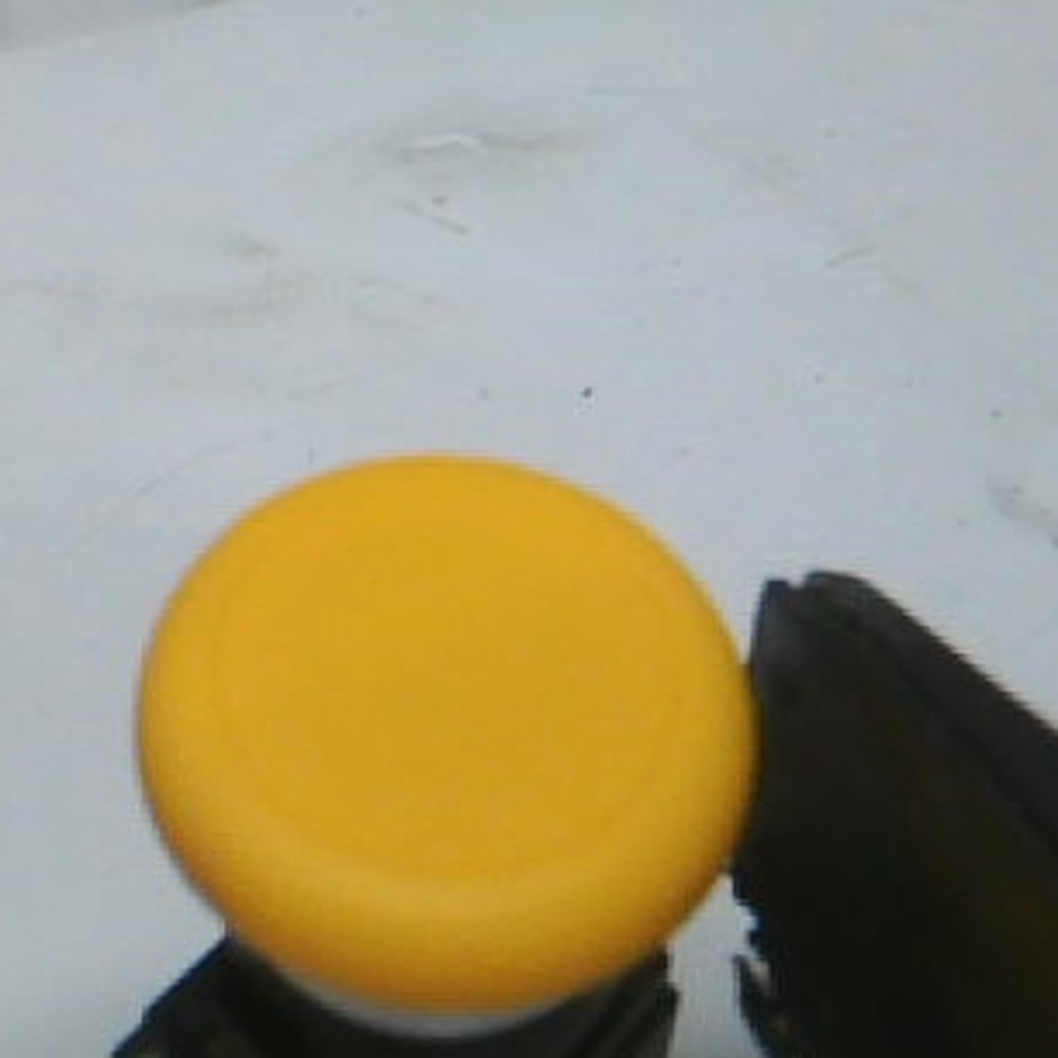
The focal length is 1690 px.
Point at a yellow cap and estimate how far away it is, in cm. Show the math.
Pixel: (451, 713)
Edge pixels: (143, 734), (752, 734)
Size in pixels = 752 - 143 = 609 px
Real size ≈ 3.6 cm
Depth = focal length · real size / size in pixels = 1690 · 3.6 / 609 = 10.0 cm
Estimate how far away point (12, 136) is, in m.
0.274
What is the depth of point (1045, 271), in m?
0.258
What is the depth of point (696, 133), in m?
0.284
